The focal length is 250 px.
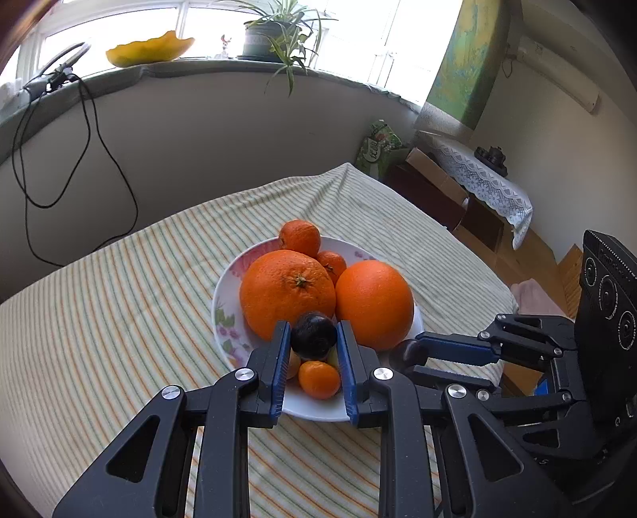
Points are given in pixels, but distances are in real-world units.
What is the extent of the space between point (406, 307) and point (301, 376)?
0.090 m

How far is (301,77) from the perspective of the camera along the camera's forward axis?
45.7cm

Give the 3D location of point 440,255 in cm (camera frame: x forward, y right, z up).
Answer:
(33.7, 19.1, 1.5)

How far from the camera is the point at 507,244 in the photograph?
1.121 m

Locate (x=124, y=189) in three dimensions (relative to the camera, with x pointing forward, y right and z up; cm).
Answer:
(34.9, -36.3, 14.5)

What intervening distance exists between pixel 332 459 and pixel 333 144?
0.779m

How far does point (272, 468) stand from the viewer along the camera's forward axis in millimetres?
122

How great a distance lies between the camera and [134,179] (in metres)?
0.354

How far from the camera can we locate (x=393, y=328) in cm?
16.5

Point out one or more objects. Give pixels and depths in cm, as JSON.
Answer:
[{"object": "dark plum", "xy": [313, 336], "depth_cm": 11.1}, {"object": "kumquat", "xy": [319, 379], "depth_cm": 14.2}, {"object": "white flowered plate", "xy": [223, 295], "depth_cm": 18.1}]

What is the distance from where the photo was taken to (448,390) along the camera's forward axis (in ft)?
0.213

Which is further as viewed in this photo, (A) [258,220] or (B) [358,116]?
(B) [358,116]

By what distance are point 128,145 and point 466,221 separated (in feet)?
4.774

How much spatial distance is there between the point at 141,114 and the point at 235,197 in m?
0.252

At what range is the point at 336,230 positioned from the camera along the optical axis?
1.067 feet

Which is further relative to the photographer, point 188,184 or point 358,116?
point 358,116

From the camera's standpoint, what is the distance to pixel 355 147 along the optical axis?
0.798m

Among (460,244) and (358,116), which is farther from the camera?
(358,116)
